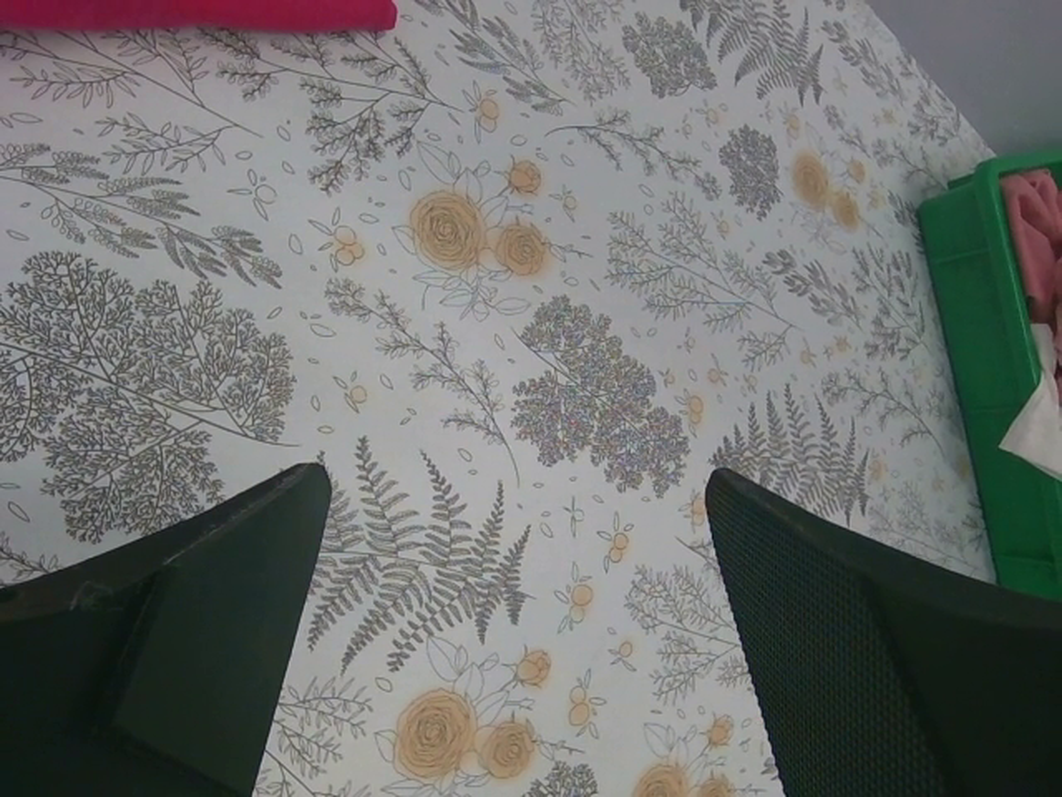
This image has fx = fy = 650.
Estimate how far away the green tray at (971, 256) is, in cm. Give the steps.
Actual span ≈ 30.4 cm
Opposite edges: (990, 160), (990, 542)
Span in pixels = 542 - 160 = 382 px
Distance = focal length × actual span / span in pixels = 650 × 30.4 / 382 = 51.7 cm
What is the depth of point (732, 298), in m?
0.411
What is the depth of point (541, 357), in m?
0.339
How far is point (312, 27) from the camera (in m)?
0.282
